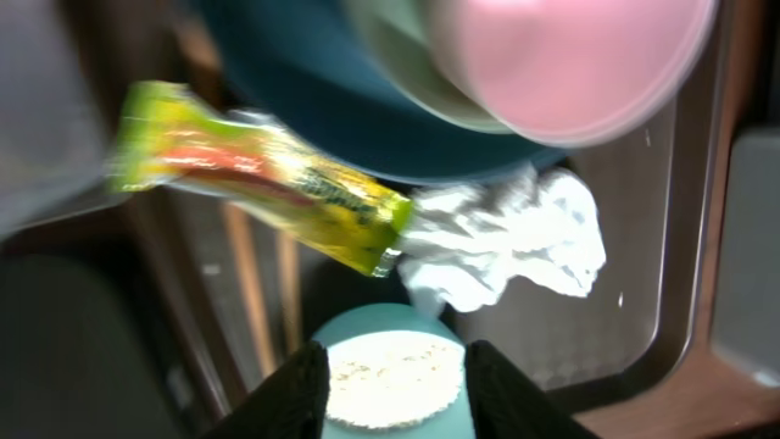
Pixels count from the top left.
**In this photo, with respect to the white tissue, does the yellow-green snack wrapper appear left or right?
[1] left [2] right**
1

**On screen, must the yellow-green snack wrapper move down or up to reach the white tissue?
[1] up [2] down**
2

